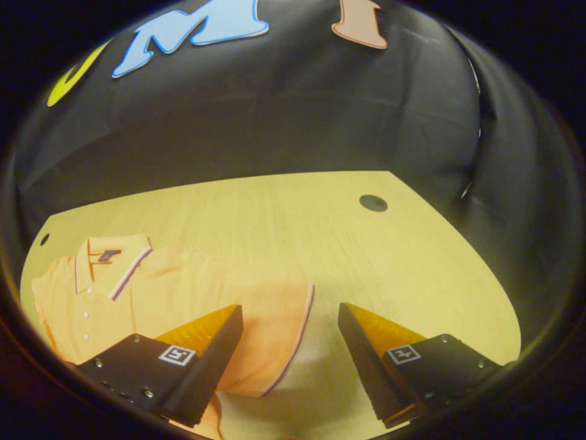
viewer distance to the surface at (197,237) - 23.5 centimeters
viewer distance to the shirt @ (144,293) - 15.8 centimeters
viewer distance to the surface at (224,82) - 25.5 centimeters
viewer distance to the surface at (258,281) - 18.5 centimeters
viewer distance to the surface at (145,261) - 20.4 centimeters
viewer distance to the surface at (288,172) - 41.3 centimeters
